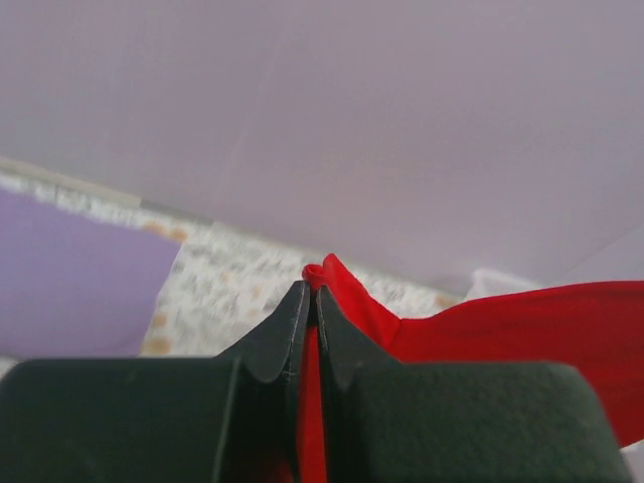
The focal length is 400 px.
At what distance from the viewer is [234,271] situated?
669 millimetres

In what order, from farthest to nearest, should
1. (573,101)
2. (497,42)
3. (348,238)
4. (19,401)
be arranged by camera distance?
(348,238) → (573,101) → (497,42) → (19,401)

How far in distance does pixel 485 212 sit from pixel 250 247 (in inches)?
17.92

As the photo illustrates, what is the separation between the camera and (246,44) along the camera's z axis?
51.3cm

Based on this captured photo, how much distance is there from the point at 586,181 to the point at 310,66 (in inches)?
21.72

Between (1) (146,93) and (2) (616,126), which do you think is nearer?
(1) (146,93)

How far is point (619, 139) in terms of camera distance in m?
0.65

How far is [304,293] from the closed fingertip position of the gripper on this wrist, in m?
0.02

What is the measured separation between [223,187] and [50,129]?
0.27 metres

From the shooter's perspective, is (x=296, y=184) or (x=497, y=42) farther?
(x=296, y=184)

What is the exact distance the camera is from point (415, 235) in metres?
0.80

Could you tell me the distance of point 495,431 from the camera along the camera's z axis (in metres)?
0.03

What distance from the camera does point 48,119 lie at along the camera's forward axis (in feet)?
1.87

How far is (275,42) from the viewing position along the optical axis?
1.688 feet

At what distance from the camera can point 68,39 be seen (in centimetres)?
49.4

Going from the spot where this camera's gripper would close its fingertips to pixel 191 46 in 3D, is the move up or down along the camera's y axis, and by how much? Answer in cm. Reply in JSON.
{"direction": "up", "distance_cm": 27.7}

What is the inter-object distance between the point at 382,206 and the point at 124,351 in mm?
485

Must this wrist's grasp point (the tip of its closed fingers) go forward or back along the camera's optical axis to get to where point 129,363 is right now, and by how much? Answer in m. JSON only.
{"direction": "back", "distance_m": 0.116}

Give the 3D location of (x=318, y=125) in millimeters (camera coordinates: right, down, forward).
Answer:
(7, -184, 606)

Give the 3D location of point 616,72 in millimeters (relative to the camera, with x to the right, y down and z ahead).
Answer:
(441, -251, 568)

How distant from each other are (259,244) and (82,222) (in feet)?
0.95

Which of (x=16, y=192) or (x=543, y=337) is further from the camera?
(x=16, y=192)

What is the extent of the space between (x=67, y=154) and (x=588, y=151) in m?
0.86

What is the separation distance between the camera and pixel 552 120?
0.62 metres

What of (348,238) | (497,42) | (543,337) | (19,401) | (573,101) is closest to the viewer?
(19,401)

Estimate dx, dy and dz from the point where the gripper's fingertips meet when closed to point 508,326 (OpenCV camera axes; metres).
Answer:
(0.118, 0.031, 0.086)

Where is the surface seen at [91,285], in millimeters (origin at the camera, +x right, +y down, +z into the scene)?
(-298, 53, 523)
